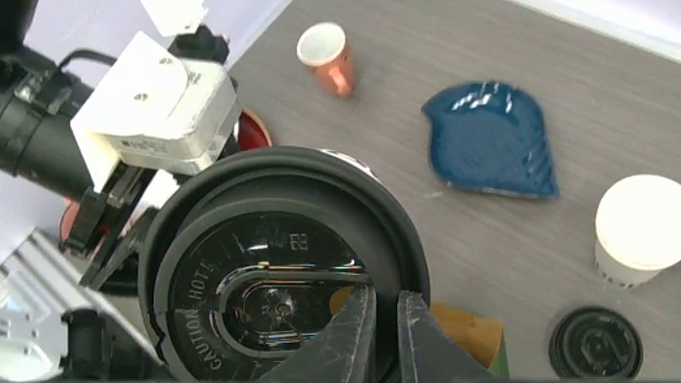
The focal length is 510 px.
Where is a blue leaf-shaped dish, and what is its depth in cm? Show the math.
Pixel: (490, 147)
Edge pixels: (430, 153), (544, 135)
Apparent size = √((544 − 430)² + (153 − 135)²) = 115 px
Physical size ≈ 14.4 cm
Depth = focal length × physical size / apparent size = 510 × 14.4 / 115 = 63.9 cm
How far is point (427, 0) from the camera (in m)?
0.800
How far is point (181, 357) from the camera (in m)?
0.148
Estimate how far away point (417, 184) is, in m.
0.677
